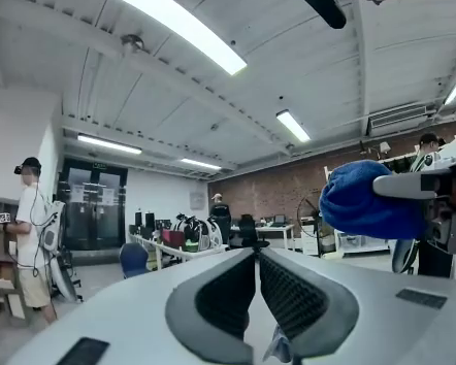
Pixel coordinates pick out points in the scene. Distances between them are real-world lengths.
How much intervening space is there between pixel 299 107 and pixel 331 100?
0.568m

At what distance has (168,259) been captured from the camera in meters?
4.059

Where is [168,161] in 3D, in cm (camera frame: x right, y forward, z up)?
(-168.9, 435.4, 58.1)

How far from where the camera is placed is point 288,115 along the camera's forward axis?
1.954 metres

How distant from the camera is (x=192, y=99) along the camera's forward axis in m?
2.173

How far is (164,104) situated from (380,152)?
4162mm

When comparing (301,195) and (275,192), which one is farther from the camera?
(275,192)

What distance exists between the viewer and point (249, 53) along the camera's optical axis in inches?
54.89

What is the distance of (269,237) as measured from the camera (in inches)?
165.66

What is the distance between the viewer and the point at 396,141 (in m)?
2.144

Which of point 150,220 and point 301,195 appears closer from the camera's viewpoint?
point 150,220

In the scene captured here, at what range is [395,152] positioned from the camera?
2174 millimetres

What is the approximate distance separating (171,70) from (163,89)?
16.76 inches

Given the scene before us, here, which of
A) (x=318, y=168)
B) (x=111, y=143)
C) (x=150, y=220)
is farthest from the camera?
(x=318, y=168)

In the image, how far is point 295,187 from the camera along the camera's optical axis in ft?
12.750

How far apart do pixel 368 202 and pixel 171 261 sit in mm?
4372

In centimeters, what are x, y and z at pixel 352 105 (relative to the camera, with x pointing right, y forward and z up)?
(220.0, 204.6, 138.9)
